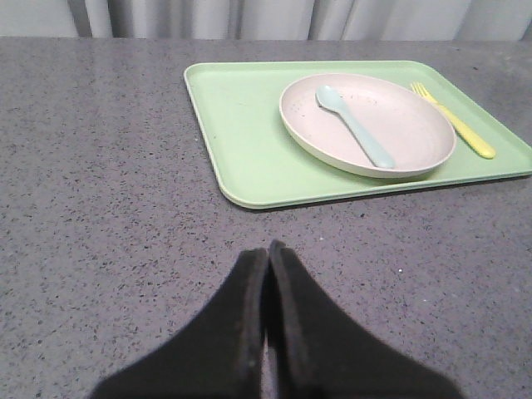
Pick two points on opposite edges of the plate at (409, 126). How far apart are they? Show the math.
True size ≈ 19.3 cm
Edge pixels: (279, 101), (453, 150)
Size in the image = √((453 − 279)² + (150 − 101)²) = 181 px
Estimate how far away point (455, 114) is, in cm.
54.7
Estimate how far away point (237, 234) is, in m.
0.342
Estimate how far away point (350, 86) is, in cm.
53.5
